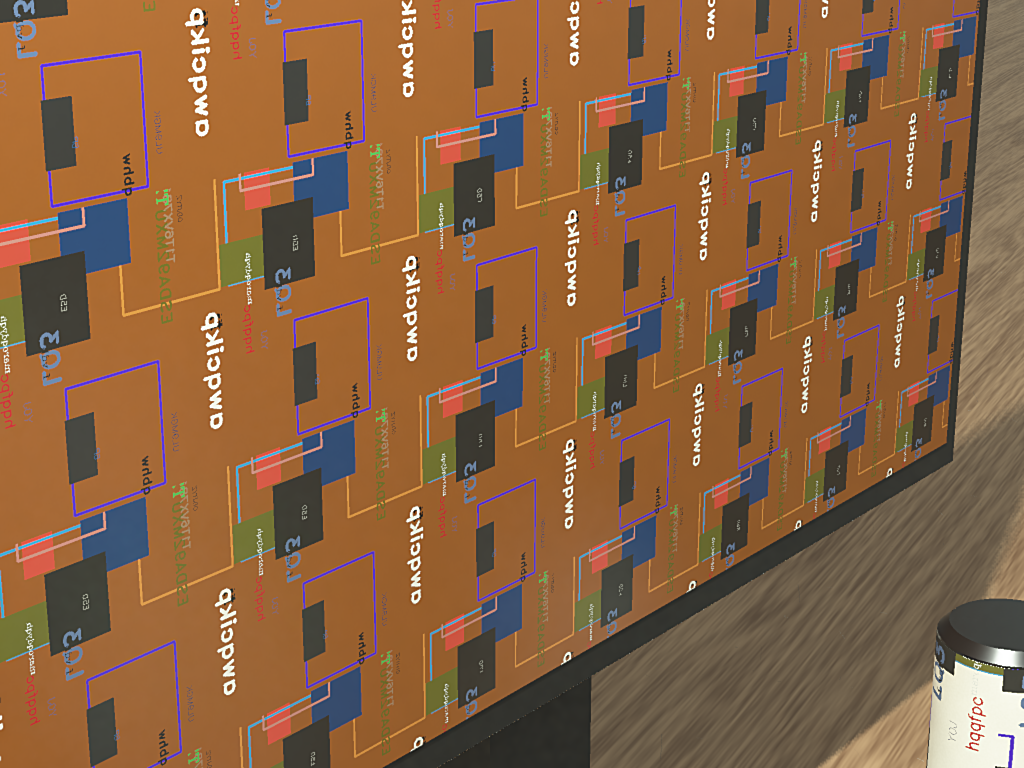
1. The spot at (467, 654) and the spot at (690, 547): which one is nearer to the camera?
The spot at (467, 654) is in front.
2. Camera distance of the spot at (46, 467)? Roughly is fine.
Around 17 inches.
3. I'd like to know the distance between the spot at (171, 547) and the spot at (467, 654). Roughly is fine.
Just about 5 inches.
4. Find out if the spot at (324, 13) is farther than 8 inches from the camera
Yes.
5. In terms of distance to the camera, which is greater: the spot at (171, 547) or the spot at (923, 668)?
The spot at (923, 668) is the farther one.
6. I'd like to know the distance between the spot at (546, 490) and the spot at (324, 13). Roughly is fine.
~7 inches
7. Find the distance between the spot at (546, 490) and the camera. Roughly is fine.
It's 23 inches away.
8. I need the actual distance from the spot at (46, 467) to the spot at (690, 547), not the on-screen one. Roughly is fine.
About 11 inches.
